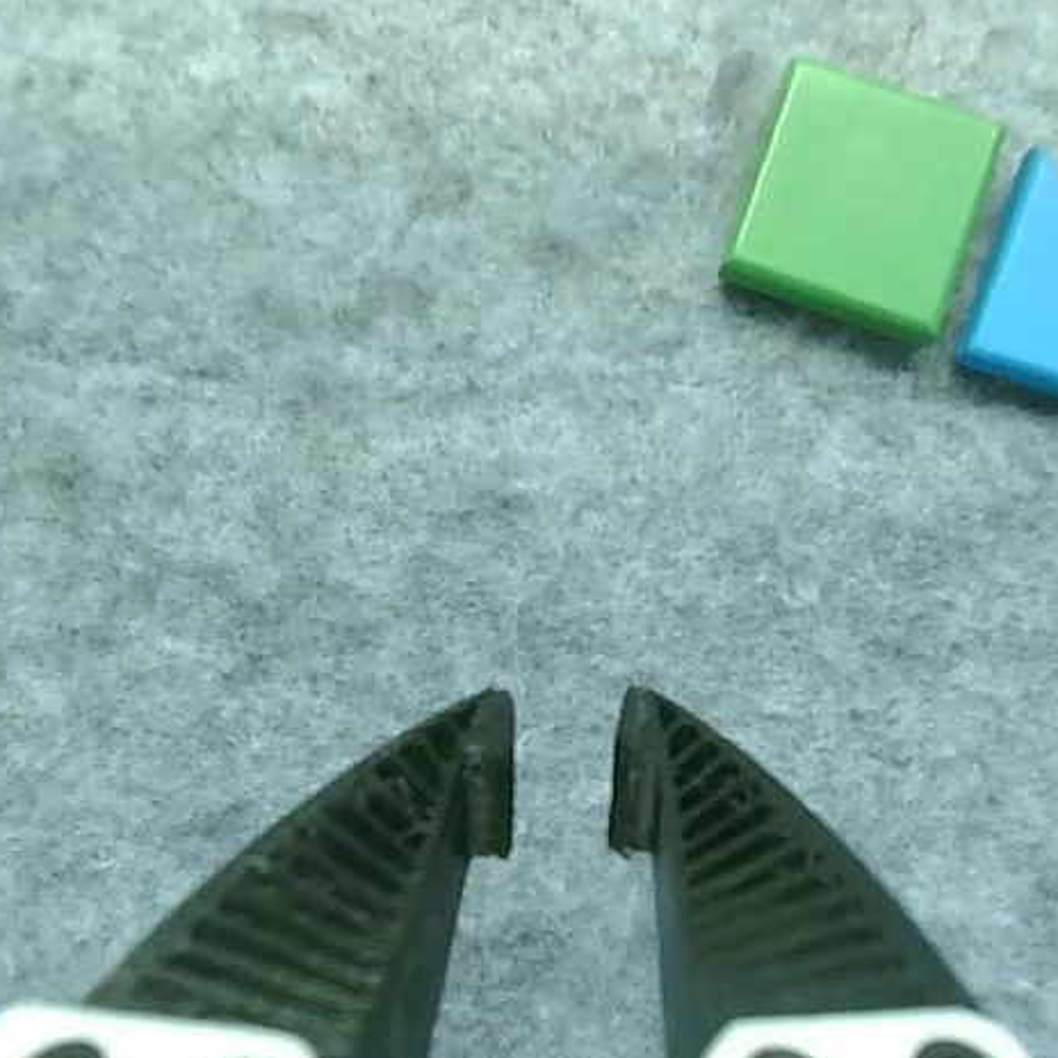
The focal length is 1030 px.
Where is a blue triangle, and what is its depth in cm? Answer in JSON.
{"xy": [1052, 331], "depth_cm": 16.3}
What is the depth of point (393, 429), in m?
0.167
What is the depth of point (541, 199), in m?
0.170
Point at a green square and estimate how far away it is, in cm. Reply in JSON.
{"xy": [856, 224], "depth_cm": 16.1}
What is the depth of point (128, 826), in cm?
16.3
